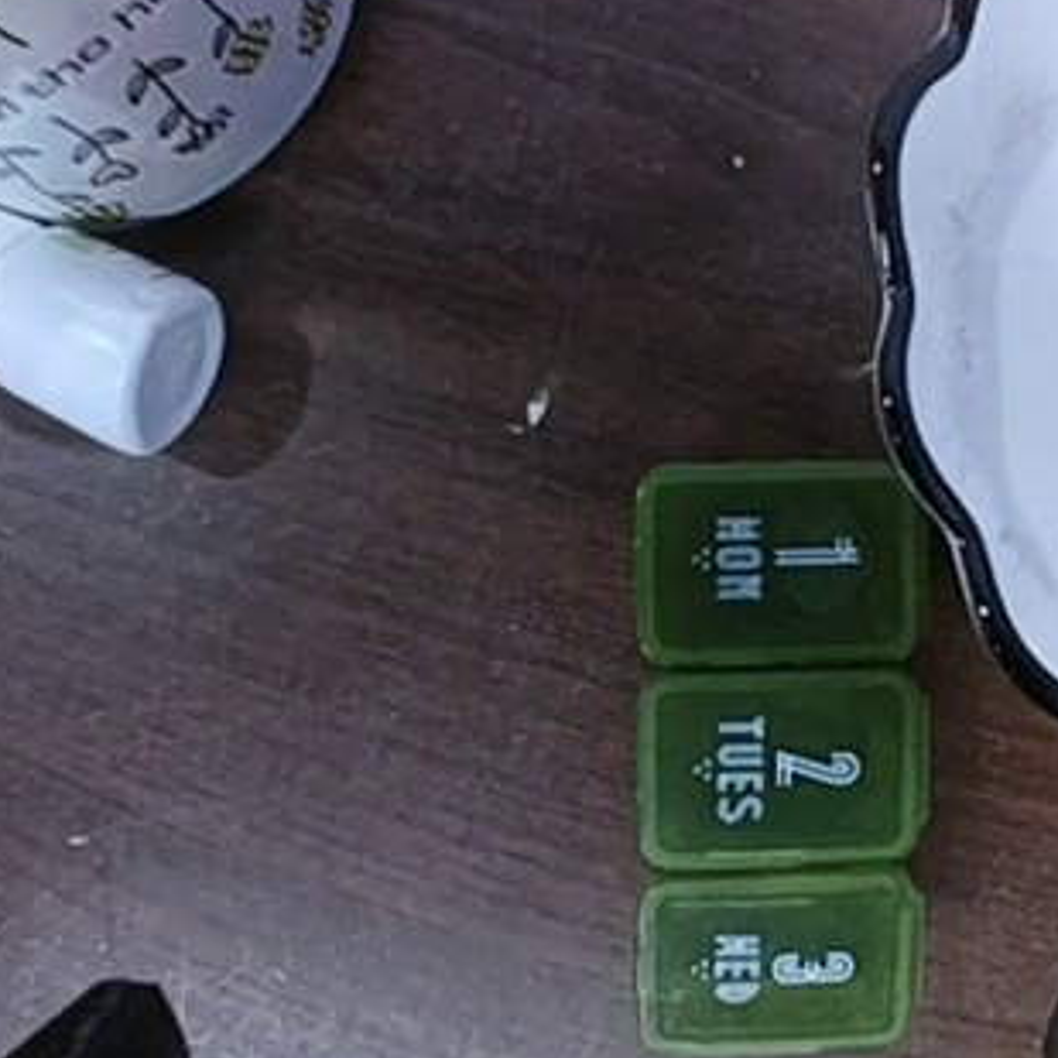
Question: Say the green pill box @ (782,768) is blown leftward. Does it drift toward the middle or the edge of the image?
Answer: The middle.

Question: Say someone nudges the green pill box @ (782,768) straight away from the middle of the picture. Would it slide right or left?
Answer: Right.

